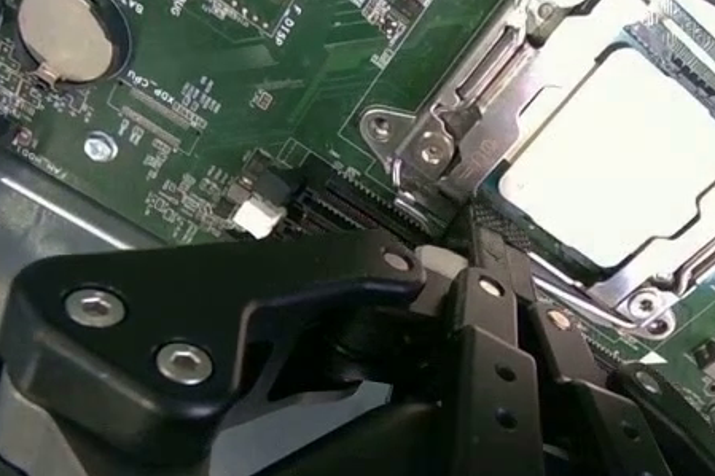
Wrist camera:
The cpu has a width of 4.4 cm.
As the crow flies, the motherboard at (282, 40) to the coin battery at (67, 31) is 4.6 cm.
